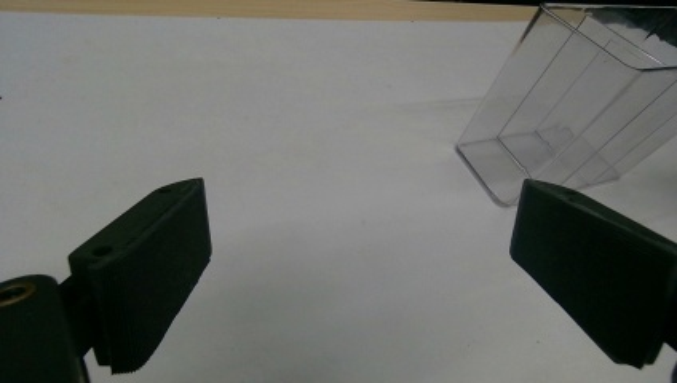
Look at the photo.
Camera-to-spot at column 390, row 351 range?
around 15.5 cm
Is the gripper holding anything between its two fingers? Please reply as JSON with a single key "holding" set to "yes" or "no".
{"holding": "no"}
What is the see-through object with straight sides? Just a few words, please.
a clear plastic container
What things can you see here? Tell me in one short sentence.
I can see two dark gripper fingers, a clear plastic container, a white surface and a strip of light wood.
